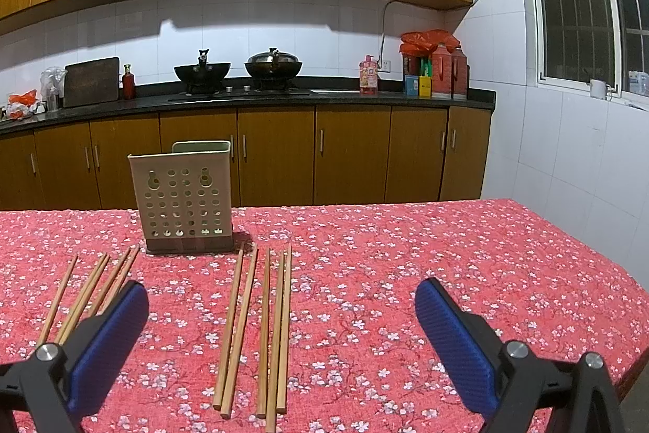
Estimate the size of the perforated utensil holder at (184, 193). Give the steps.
Physical size ≈ 15.7 cm
Edges: (179, 142), (182, 253)
Size in the image = sqrt((182 - 179)^2 + (253 - 142)^2) = 111 px
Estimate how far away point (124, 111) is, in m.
1.386
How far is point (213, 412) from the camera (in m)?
0.202
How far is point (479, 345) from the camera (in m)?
0.069
